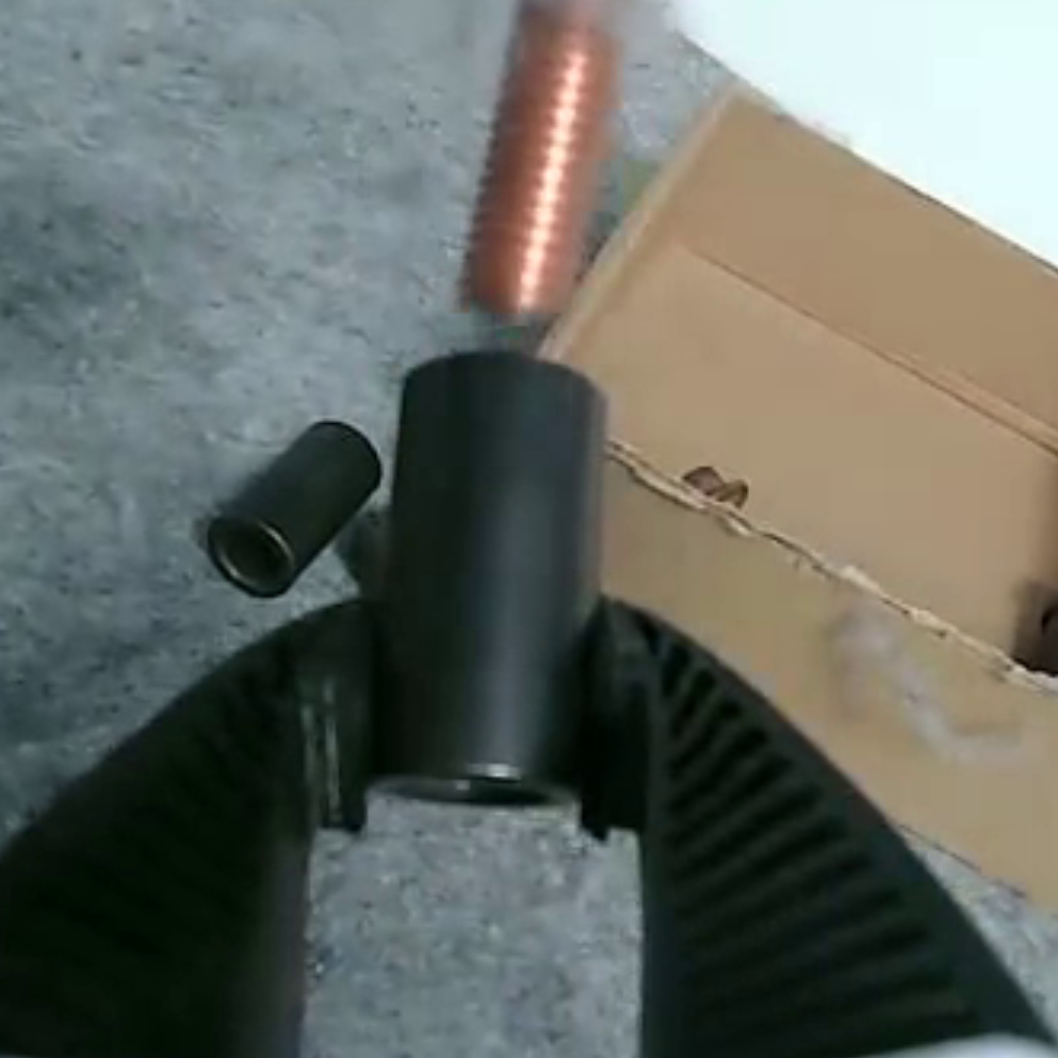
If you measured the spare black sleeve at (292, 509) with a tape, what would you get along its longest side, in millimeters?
37 millimeters
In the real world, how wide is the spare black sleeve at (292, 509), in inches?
0.7 inches
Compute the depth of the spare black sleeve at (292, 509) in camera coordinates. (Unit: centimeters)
25.6 centimeters
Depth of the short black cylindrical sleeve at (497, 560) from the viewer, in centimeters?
12.6 centimeters
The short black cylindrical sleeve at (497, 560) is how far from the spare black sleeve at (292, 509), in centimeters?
13.7 centimeters
